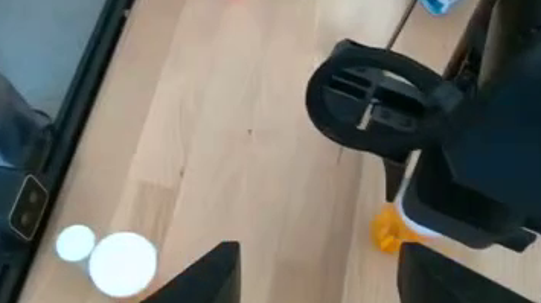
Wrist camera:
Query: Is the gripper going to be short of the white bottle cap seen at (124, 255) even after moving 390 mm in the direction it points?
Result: No.
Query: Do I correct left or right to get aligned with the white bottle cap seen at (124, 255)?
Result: Left.
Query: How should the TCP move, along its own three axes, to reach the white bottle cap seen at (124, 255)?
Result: Left 113 mm, down 113 mm, forward 208 mm.
